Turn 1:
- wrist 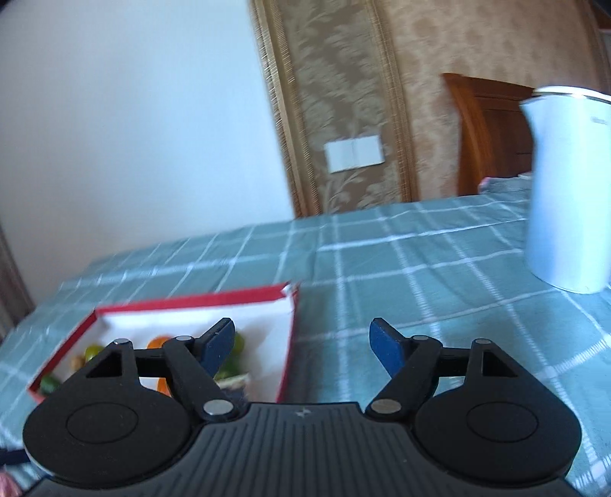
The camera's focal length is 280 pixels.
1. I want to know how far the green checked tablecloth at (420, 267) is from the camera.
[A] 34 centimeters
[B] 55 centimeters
A
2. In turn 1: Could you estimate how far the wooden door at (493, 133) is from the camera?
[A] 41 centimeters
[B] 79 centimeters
B
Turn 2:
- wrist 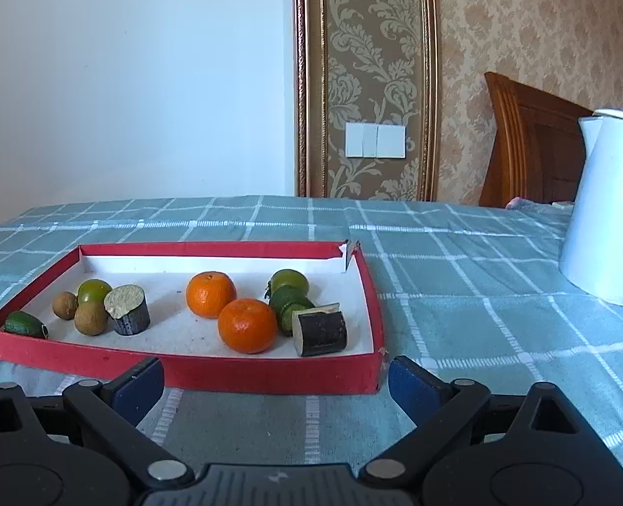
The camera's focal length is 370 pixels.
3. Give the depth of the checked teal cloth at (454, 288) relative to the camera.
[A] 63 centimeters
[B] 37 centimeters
B
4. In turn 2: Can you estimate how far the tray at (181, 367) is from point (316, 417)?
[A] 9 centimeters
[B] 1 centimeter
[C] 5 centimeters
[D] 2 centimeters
A
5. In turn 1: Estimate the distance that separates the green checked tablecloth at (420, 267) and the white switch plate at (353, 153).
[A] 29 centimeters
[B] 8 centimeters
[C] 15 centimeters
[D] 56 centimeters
D
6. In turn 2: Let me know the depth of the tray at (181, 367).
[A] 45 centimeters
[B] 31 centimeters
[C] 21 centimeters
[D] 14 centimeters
C
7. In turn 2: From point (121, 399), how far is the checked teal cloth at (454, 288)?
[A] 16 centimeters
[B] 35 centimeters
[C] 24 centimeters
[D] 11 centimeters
B
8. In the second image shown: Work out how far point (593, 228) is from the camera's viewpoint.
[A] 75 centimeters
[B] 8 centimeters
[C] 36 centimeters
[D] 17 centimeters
C
